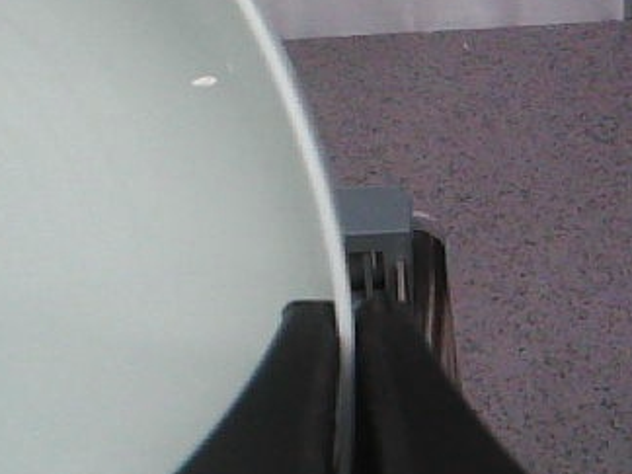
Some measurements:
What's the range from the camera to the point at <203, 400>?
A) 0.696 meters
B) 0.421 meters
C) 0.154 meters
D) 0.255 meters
C
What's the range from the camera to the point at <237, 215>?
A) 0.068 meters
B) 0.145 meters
B
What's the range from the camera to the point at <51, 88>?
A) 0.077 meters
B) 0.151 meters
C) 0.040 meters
B
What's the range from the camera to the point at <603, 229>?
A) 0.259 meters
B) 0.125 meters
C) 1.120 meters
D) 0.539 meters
D
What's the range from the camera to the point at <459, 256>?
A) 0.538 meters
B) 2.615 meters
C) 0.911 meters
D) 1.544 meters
A
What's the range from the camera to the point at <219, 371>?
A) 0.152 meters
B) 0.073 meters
A
